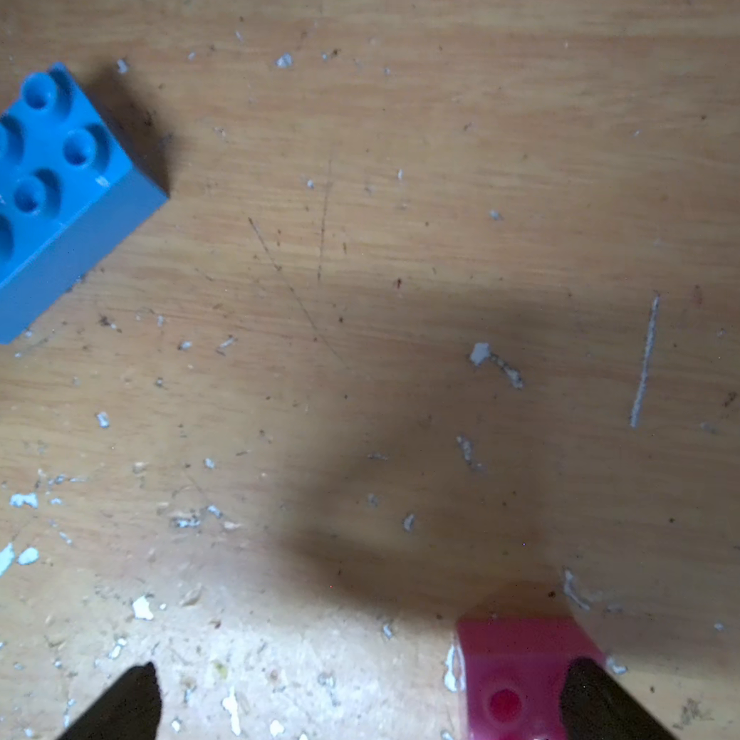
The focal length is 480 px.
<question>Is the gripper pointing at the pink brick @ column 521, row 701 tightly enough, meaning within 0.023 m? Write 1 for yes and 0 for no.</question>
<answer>0</answer>
